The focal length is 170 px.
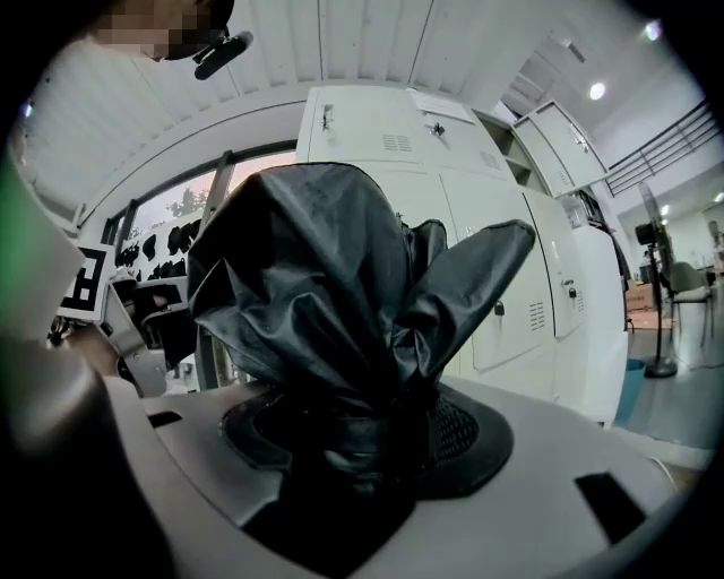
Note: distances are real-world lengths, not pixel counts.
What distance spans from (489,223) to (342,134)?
1.347 ft

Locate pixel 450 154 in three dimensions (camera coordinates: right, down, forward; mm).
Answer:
(223, -351, 352)

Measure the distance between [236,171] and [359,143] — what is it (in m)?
1.630

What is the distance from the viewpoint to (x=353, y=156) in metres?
0.323

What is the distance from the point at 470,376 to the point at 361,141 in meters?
0.557

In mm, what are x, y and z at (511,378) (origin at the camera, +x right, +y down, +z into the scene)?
(315, 195, 275)

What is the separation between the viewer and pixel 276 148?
3.902ft

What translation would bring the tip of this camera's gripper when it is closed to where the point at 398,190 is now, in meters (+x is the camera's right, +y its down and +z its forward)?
(0.074, -0.251, 0.209)

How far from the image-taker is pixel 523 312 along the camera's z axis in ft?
0.967

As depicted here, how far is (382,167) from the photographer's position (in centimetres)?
32.3

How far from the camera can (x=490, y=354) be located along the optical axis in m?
0.270

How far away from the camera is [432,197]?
12.59 inches

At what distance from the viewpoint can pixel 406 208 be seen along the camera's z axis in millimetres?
310

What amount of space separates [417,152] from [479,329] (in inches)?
16.60

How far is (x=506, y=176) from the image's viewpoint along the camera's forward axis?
362mm

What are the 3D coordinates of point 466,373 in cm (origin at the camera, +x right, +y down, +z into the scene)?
(18.7, 15.9, 27.0)

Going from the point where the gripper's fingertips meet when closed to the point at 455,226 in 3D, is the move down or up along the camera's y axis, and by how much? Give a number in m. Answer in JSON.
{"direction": "up", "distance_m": 0.178}

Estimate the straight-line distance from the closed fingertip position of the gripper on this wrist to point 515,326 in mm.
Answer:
370

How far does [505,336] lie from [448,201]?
11.92 inches

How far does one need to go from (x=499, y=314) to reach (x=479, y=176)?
354mm

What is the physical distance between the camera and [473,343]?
275 mm
